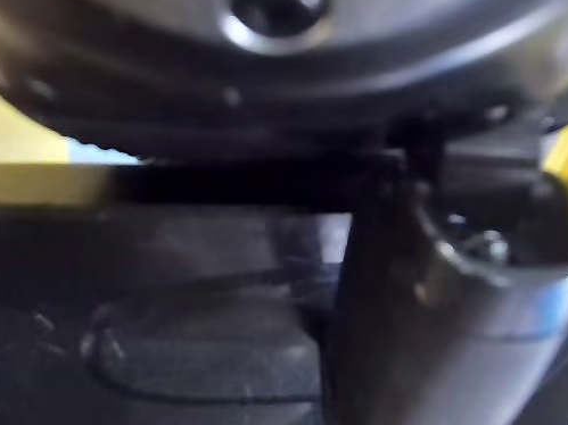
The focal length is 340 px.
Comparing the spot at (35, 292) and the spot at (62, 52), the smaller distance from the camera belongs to the spot at (62, 52).
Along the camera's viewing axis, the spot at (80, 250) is 6.7 centimetres out.
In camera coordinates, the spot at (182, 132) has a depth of 5.1 centimetres.
